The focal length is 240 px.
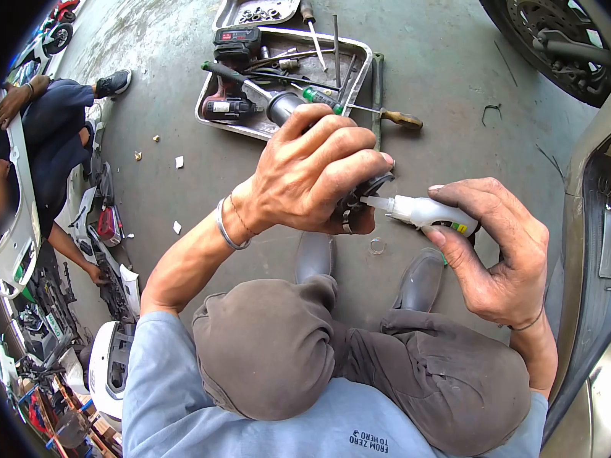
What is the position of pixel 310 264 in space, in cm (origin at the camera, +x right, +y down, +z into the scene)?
(1.0, 7.9, 51.9)

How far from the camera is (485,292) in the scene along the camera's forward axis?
0.380 ft

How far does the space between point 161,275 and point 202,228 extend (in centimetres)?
9.5

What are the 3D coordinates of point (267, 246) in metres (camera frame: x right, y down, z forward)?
(-0.100, 0.044, 0.606)

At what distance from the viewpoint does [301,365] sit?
14.0 centimetres

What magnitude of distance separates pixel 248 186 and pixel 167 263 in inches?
6.09

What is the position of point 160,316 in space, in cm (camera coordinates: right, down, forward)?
(-18.6, 10.7, 24.0)

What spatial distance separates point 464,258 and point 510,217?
0.045 metres

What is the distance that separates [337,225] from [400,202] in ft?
0.197

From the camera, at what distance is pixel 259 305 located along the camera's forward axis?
0.530ft

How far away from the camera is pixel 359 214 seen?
0.178 meters

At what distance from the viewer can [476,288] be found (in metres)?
0.120

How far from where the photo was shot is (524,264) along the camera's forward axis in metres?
0.090

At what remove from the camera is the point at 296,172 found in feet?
0.511

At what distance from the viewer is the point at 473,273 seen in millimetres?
126

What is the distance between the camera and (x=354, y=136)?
13.2 centimetres

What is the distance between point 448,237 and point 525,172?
0.528m
